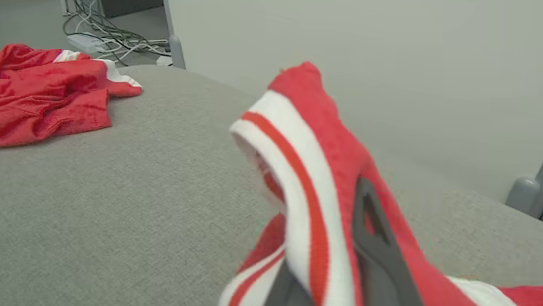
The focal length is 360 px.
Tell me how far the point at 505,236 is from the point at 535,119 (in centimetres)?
30.5

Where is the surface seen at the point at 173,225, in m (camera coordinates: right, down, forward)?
(-0.071, 0.054, 0.282)

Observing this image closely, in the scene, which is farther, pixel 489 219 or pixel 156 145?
pixel 156 145

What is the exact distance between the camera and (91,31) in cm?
181.4

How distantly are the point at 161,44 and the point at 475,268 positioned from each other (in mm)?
1606

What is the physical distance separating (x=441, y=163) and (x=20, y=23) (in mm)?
2170

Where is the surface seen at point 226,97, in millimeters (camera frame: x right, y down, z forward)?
(-58, -72, 499)

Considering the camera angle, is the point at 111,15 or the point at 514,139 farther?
the point at 111,15

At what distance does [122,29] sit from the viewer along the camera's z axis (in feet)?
6.007

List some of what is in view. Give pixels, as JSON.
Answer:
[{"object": "band", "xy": [312, 216]}]

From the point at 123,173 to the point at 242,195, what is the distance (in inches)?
4.37

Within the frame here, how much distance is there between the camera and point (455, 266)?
0.765ft

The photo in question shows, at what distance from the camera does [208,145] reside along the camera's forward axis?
380 mm

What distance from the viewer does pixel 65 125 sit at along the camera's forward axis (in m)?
0.401

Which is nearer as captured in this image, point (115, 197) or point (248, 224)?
point (248, 224)

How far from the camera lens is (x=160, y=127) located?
41.5 centimetres

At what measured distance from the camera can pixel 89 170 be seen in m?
0.350

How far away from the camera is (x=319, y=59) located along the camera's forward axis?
2.368ft
